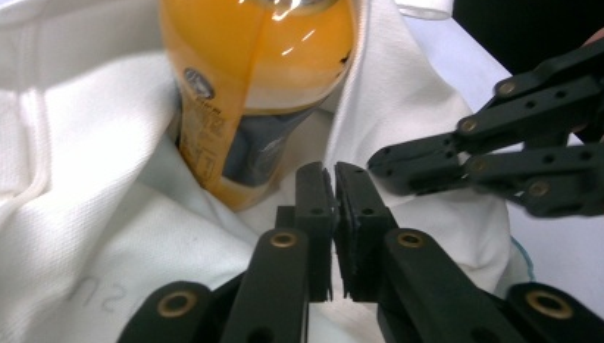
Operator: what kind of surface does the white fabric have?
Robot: a woven texture
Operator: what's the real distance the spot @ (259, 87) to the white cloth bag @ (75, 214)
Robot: approximately 73 mm
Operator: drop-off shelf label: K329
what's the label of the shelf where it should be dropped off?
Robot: K329
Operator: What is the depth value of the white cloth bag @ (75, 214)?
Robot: approximately 101 mm
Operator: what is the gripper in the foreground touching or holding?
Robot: its closed tips seem to be pinching a fold of the white fabric.
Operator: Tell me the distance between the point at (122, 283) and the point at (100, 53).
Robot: approximately 88 mm
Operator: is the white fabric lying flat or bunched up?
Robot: bunched up with folds
